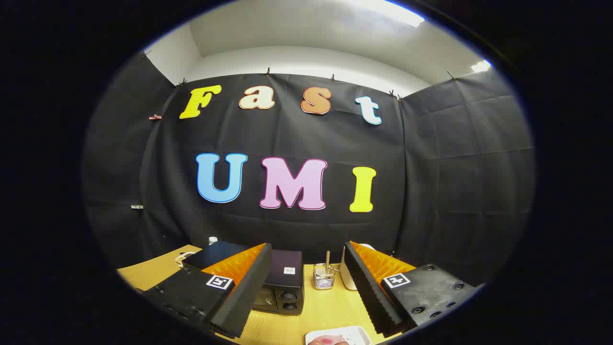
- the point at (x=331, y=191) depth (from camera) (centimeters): 88
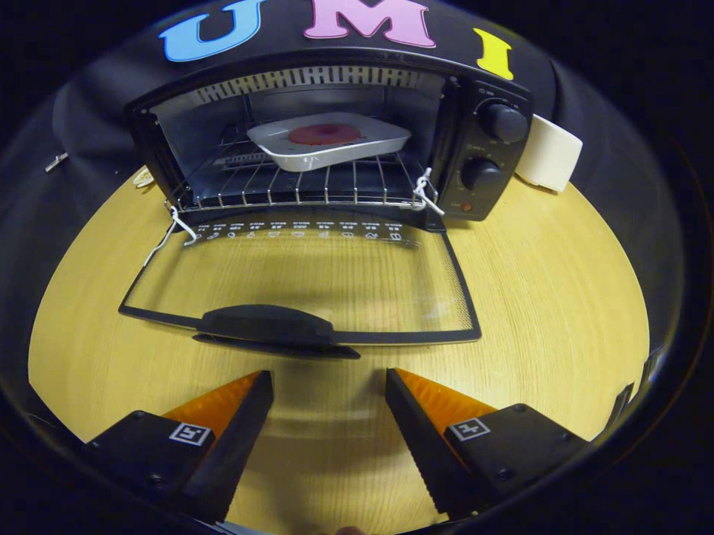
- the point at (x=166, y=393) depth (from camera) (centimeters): 13
